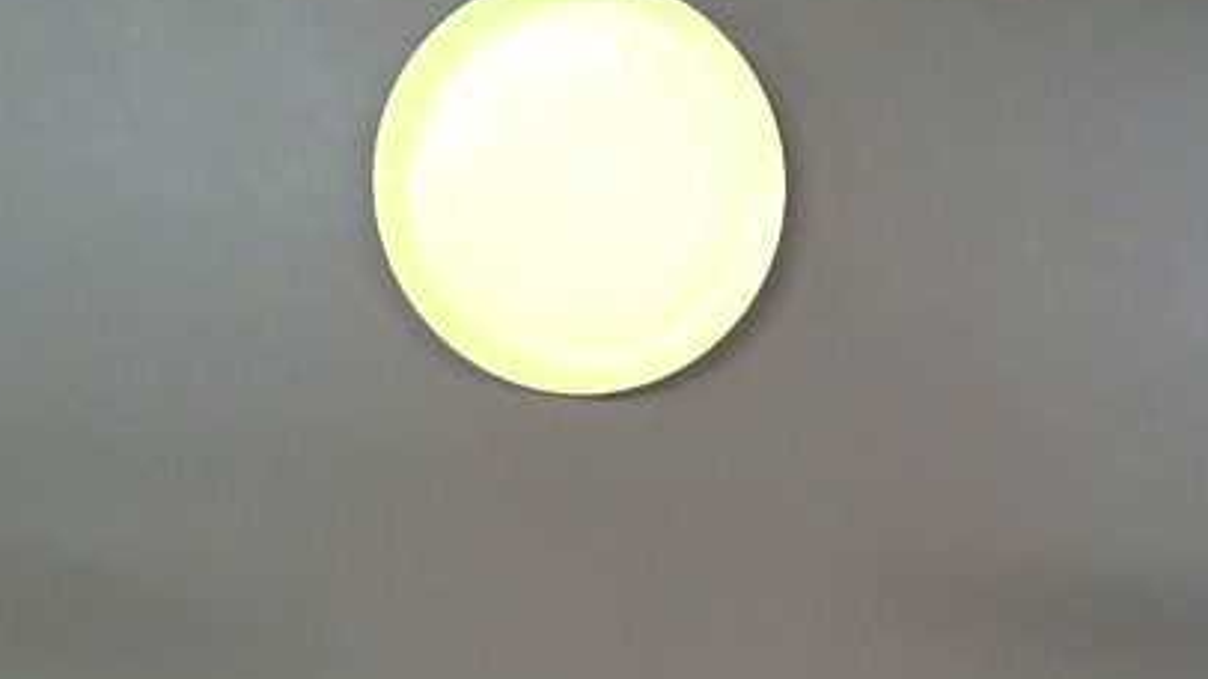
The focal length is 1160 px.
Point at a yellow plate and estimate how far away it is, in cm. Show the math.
Position in the image: (575, 150)
Opposite edges: (376, 183), (784, 183)
Size in pixels = 784 - 376 = 408 px
Actual size: about 18.5 cm
Distance from the camera = focal length * actual size / size in pixels = 1160 * 18.5 / 408 = 52.6 cm
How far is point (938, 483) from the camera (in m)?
0.55
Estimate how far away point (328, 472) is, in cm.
55.7
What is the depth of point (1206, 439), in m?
0.55
